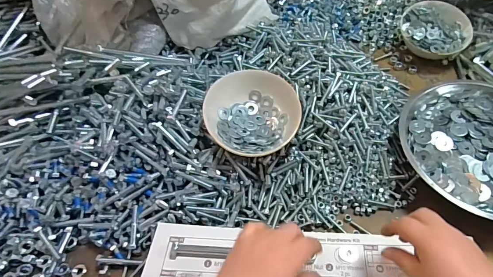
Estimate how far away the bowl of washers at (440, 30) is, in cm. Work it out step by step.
Edges: (398, 29), (473, 29)
Actual span ≈ 15.1 cm
Span in the image = 473 - 398 = 75 px
Focal length ≈ 330 px
Distance from the camera = focal length · actual span / span in the image = 330 · 15.1 / 75 = 66.4 cm
